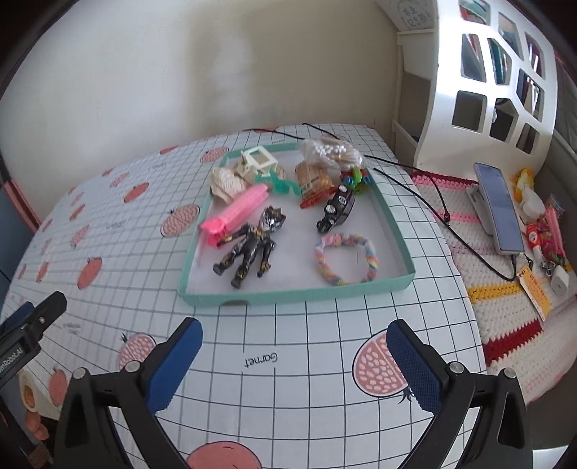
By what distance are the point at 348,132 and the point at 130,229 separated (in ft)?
1.634

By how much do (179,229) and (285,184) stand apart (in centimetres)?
16.6

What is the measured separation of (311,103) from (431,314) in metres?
0.571

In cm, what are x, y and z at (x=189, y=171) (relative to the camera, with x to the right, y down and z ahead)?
(-21.4, -17.2, 40.2)

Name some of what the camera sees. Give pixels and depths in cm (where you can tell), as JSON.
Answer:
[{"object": "striped crocheted mat", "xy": [505, 299]}, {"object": "black cable", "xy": [436, 213]}, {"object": "teal tray", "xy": [296, 294], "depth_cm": 19.2}, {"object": "small brown box", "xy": [312, 177], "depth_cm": 27.8}, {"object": "black toy car", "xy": [337, 209], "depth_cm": 23.9}, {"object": "pink ribbed tube", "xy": [238, 213], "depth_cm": 26.2}]

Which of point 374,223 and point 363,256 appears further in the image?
point 374,223

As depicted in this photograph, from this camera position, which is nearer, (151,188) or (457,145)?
(457,145)

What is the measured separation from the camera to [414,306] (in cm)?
19.4

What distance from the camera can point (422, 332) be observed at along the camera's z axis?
0.580 feet

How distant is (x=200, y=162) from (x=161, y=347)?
0.446 meters

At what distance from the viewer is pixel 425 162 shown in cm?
31.3

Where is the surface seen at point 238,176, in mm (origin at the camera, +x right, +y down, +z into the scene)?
(-77, -111, 295)

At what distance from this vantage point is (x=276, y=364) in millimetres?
175

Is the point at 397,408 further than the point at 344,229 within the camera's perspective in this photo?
No

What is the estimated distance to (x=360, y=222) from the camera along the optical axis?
0.868 ft

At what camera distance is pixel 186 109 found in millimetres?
494

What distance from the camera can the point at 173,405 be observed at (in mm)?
150

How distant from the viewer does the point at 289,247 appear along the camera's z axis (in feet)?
0.818
